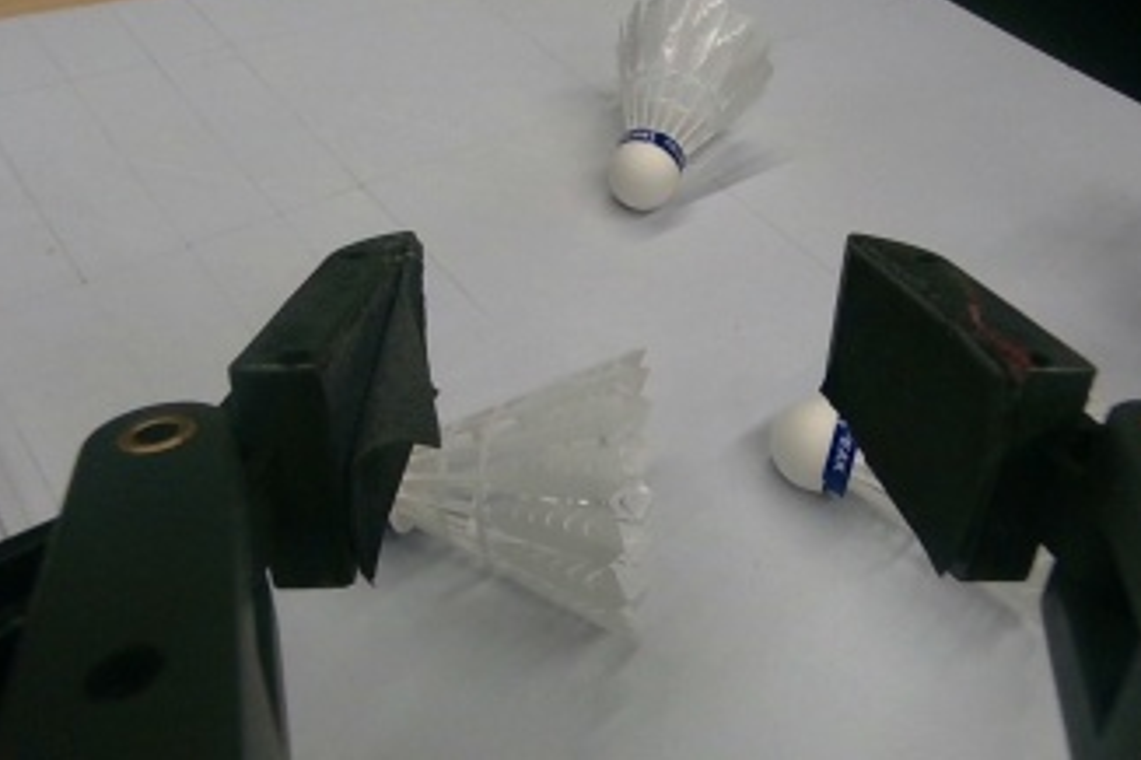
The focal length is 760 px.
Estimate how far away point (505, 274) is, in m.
0.25
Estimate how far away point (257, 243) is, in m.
0.24
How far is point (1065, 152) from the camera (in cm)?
37.7
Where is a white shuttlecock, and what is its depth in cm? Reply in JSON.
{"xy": [691, 47], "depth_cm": 28.2}
